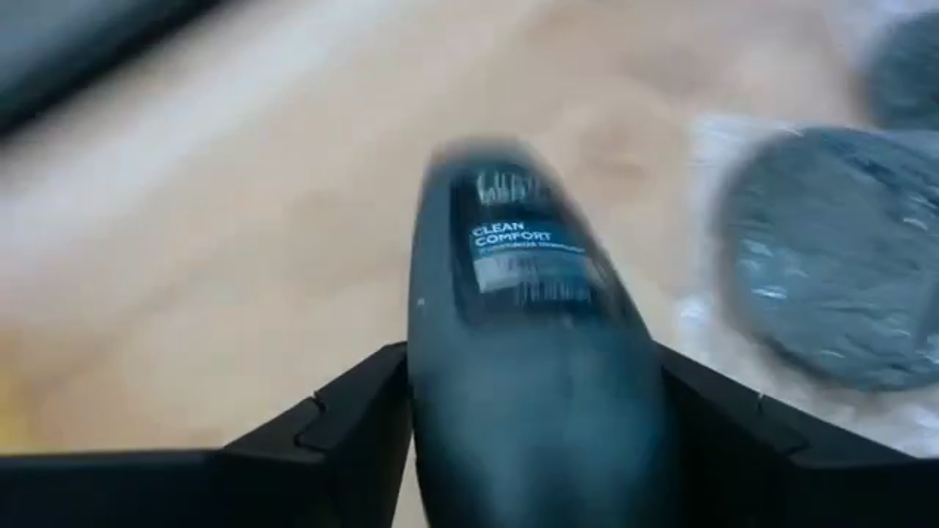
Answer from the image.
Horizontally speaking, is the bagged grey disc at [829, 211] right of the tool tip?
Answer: Yes
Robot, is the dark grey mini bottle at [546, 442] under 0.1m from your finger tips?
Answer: Yes
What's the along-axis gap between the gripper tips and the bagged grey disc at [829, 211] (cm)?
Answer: 6.9cm more.
